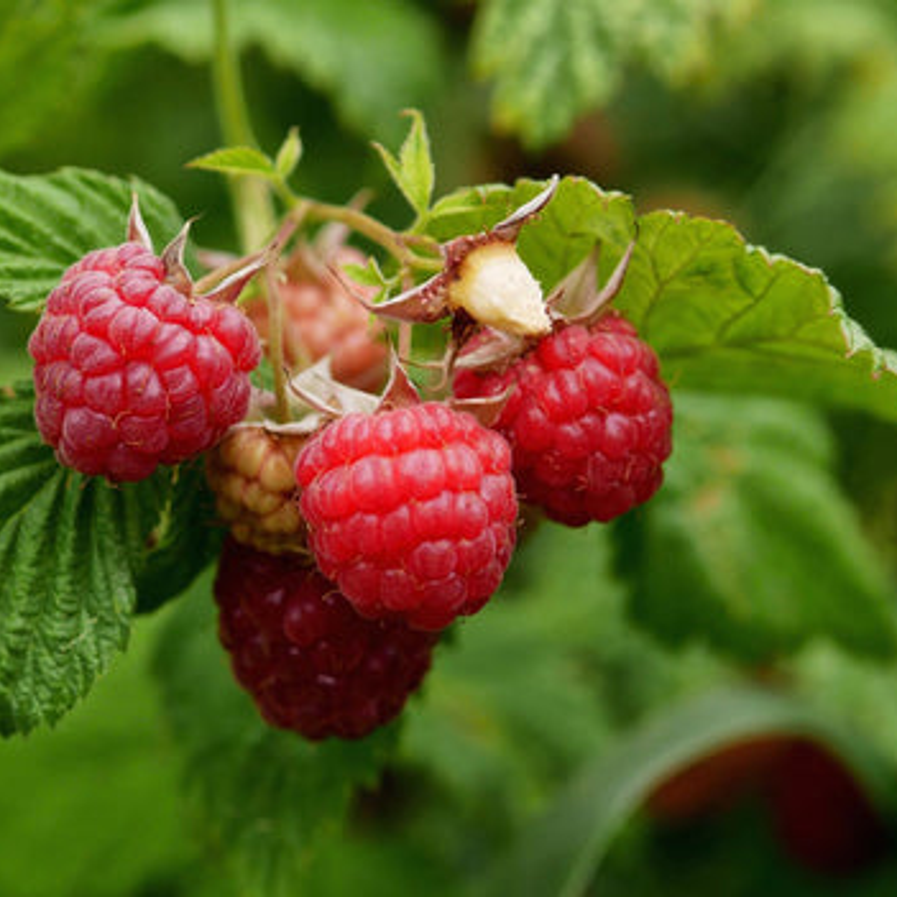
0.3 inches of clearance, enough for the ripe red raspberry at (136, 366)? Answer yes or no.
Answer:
no
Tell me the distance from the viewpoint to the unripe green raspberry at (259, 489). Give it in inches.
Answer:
7.0 inches
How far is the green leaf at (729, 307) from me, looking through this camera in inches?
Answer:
7.5 inches
